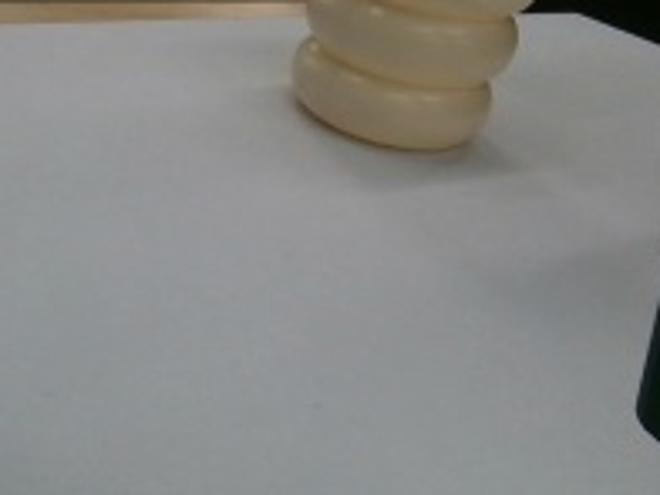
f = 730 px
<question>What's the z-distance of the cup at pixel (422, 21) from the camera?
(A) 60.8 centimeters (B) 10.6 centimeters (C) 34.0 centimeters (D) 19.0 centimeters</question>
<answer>(C) 34.0 centimeters</answer>
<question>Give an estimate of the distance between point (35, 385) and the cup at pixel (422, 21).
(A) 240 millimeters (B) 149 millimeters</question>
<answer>(A) 240 millimeters</answer>
